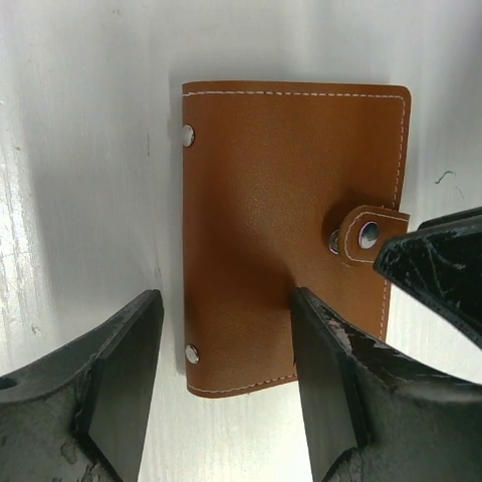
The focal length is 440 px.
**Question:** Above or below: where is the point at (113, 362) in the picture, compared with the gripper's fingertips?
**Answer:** Below

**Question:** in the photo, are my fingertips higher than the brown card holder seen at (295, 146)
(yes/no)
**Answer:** No

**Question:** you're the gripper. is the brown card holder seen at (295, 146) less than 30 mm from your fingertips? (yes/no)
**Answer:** No

